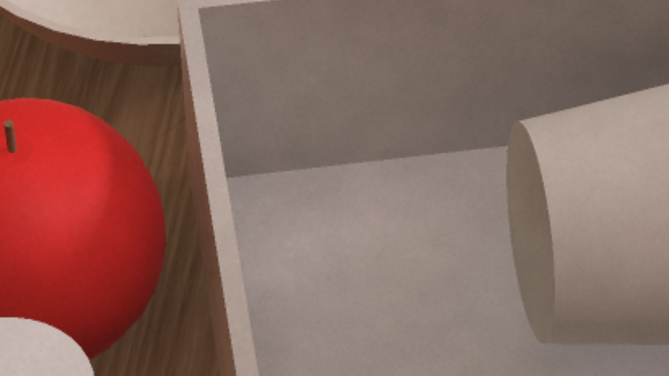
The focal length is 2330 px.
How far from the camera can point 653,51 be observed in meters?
0.69

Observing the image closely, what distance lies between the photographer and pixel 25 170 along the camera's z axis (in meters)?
0.61

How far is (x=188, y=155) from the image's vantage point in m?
0.70

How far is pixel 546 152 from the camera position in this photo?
0.61m

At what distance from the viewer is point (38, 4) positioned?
74.2 centimetres
